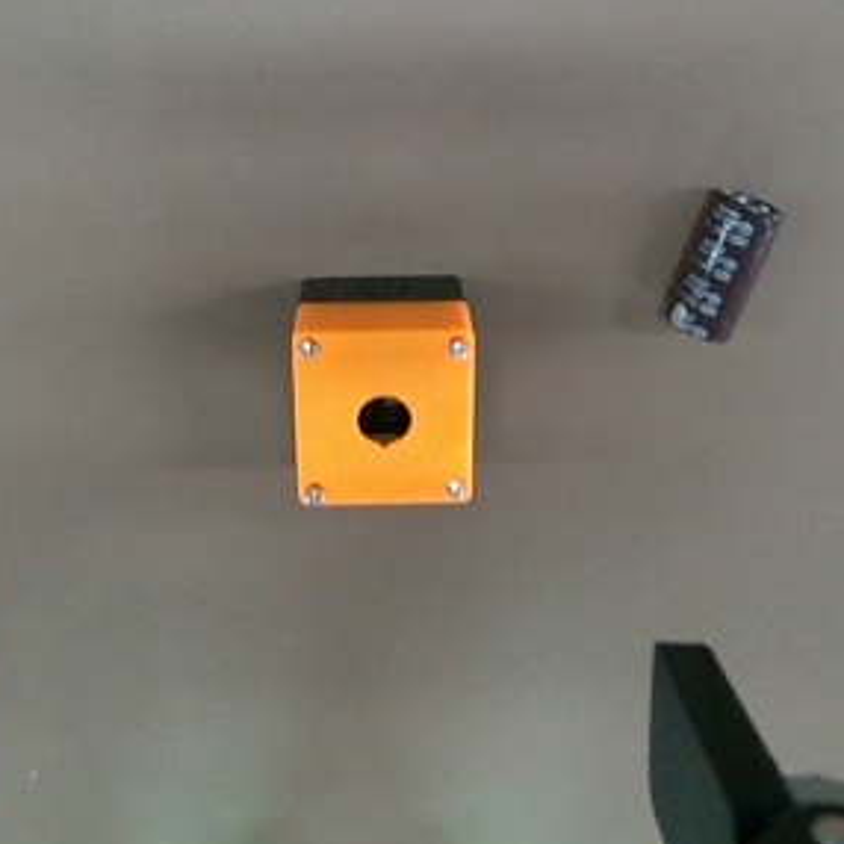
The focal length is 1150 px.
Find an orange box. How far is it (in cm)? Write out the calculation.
Location: (379, 340)
Endpoints: (382, 278), (382, 503)
Span in the image = 503 - 278 = 225 px
True span: about 9.4 cm
Distance = focal length * true span / span in the image = 1150 * 9.4 / 225 = 48.0 cm
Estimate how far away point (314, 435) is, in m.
0.46
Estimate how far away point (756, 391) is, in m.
0.53
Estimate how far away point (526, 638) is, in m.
0.58
